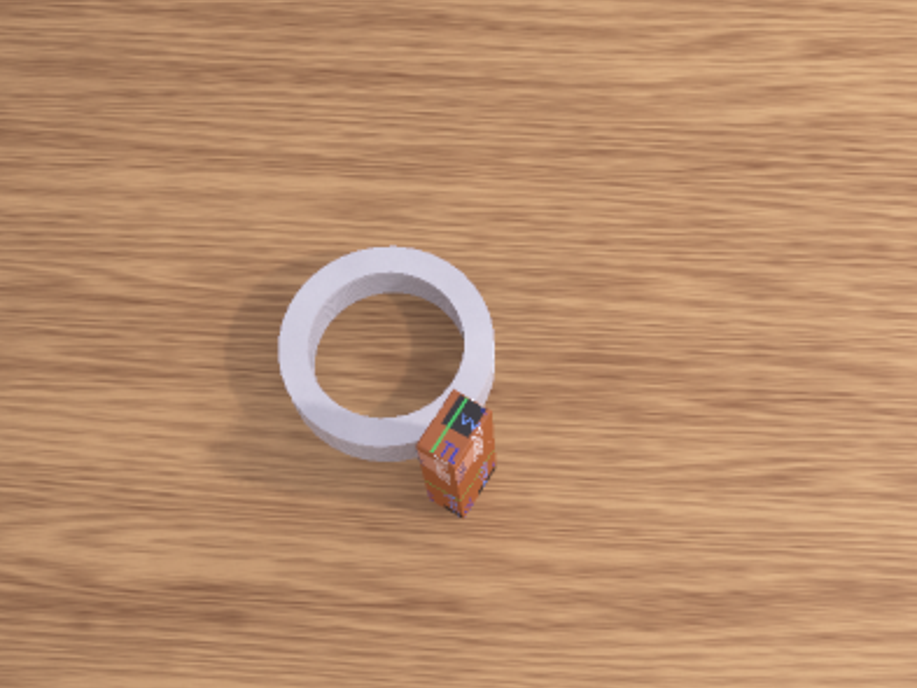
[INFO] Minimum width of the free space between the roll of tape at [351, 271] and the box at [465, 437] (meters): 0.006
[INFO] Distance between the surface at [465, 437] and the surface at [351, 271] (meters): 0.136
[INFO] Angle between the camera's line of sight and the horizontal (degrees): 67
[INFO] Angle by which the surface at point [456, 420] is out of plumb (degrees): 90
